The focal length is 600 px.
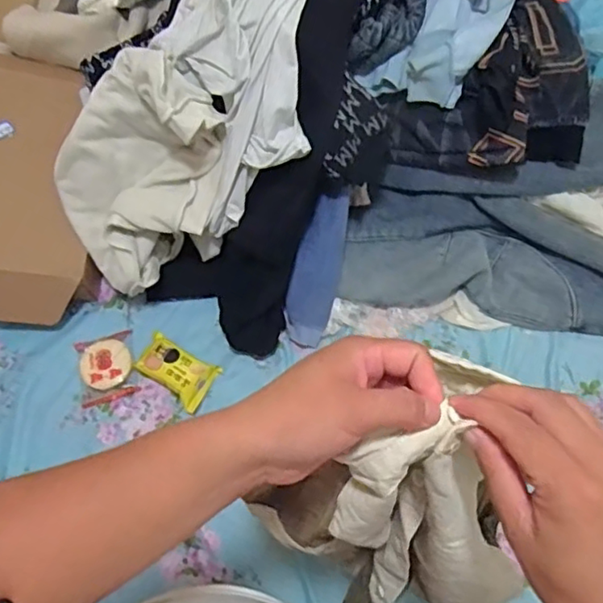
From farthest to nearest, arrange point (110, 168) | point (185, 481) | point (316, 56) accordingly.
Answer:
point (110, 168)
point (316, 56)
point (185, 481)

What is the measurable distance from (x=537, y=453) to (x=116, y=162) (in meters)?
0.739

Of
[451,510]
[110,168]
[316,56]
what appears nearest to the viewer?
[451,510]

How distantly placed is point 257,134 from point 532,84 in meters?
0.391

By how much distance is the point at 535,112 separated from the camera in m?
0.839

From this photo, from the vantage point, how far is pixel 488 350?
2.984ft

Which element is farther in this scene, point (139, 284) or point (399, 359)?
point (139, 284)

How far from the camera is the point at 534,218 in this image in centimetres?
89.4

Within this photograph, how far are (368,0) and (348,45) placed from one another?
0.065 metres

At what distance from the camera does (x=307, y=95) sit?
2.503ft

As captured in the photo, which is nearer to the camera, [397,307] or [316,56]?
[316,56]

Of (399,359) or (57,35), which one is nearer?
(399,359)

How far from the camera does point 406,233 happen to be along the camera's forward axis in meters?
0.926

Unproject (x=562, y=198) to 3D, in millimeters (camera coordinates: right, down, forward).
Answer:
(392, -155, 876)

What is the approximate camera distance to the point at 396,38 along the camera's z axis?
80.6cm

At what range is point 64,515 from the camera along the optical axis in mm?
295

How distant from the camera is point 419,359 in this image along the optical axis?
1.057 feet

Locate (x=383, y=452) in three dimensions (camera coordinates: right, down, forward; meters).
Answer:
(0.043, 0.077, 0.317)

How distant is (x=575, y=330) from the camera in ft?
2.889

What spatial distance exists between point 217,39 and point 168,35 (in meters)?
0.085

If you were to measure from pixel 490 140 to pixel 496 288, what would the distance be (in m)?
0.220

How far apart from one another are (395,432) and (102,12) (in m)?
0.956

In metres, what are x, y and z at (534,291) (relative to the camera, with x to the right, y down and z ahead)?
(0.352, -0.016, 0.894)
